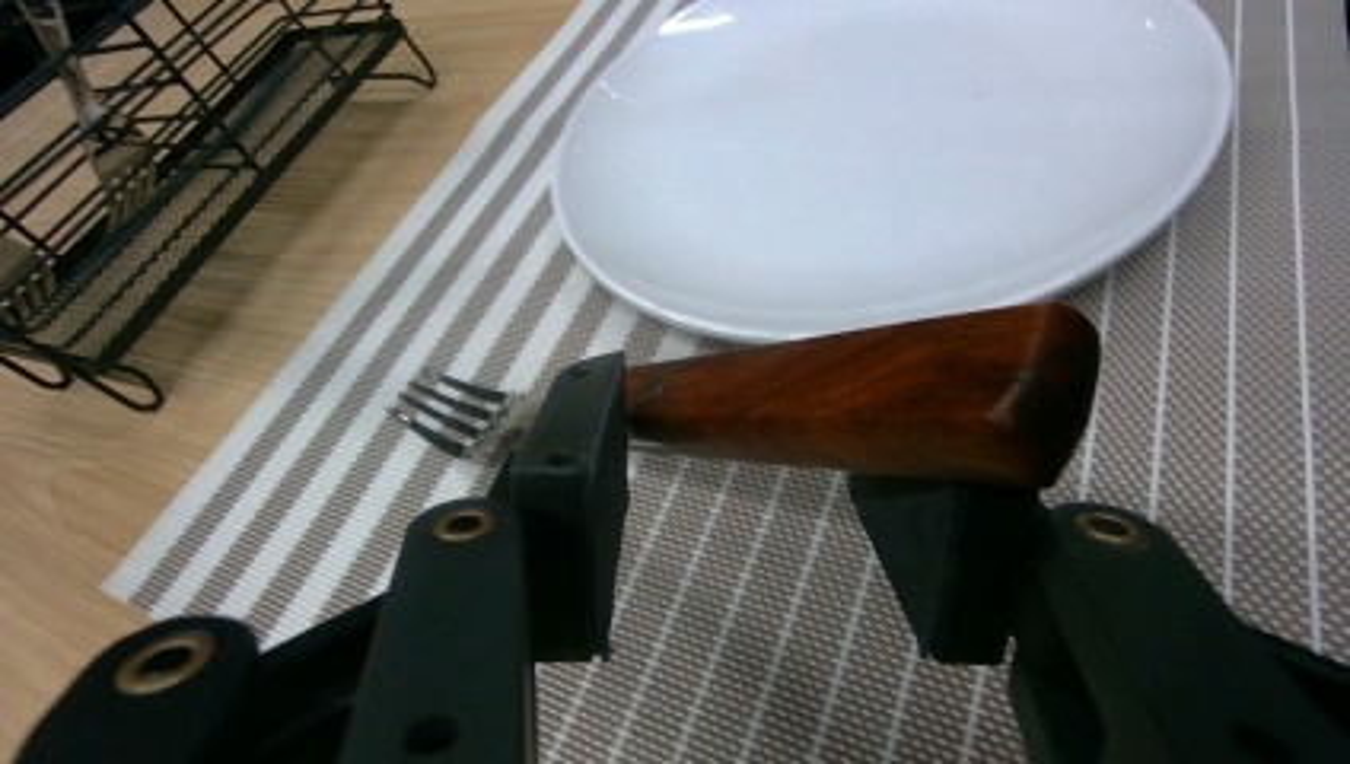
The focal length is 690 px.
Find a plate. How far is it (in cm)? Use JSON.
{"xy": [889, 144], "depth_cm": 22.3}
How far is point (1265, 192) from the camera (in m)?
0.178
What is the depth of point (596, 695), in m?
0.151
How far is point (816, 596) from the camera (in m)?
0.150
